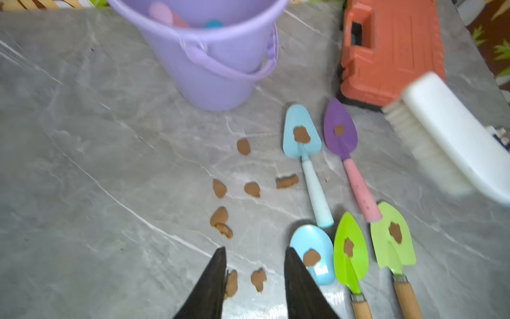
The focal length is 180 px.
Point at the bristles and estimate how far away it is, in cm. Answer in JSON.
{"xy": [408, 129], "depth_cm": 13.7}
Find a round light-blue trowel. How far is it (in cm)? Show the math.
Position in the image: (309, 238)
Edge pixels: (299, 227), (335, 276)
Apparent size = √((335 - 299)² + (276 - 227)²) = 61 px
Actual size ≈ 9.0 cm
Depth = focal length × actual size / apparent size = 180 × 9.0 / 61 = 26.6 cm
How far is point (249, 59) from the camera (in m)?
0.22
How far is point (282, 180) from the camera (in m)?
0.31
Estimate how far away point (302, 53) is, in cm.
39.0
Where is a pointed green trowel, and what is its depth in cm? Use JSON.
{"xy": [352, 268], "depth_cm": 28.5}
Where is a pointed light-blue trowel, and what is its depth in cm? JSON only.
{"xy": [296, 116], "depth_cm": 33.0}
